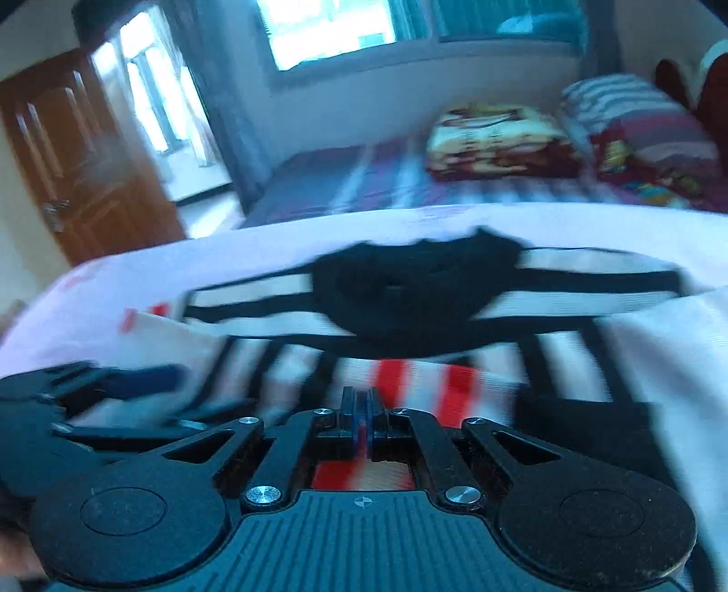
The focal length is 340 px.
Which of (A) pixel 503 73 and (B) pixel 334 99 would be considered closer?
(A) pixel 503 73

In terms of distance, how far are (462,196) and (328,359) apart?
33.15 inches

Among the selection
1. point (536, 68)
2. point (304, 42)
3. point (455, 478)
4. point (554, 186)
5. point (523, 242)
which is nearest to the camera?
point (455, 478)

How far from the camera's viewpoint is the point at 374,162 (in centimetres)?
126.3

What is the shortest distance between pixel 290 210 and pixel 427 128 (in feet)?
2.755

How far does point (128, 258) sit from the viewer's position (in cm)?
43.3

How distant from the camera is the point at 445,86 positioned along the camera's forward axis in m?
1.273

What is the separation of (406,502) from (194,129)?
3684 mm

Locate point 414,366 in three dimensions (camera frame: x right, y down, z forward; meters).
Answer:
(0.024, 0.026, 0.167)

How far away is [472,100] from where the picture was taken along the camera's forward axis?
1291 millimetres

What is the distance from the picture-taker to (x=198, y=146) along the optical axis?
2797 millimetres

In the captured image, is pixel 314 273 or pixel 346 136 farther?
pixel 346 136

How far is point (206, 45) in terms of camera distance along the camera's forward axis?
109.0cm

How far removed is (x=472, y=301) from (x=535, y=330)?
0.044 meters

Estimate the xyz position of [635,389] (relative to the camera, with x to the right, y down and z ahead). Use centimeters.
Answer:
(13.2, 3.6, 12.3)

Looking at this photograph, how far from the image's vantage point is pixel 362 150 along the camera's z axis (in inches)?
56.38

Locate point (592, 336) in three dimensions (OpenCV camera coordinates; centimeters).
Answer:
(12.2, 1.1, 15.3)

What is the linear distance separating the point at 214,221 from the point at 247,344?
9.164 ft

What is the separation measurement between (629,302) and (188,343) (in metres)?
0.300

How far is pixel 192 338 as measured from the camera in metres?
0.225

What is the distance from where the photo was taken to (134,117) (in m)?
1.625

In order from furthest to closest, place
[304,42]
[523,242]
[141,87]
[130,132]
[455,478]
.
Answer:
1. [141,87]
2. [130,132]
3. [304,42]
4. [523,242]
5. [455,478]

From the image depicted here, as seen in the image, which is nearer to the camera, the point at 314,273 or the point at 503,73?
the point at 314,273
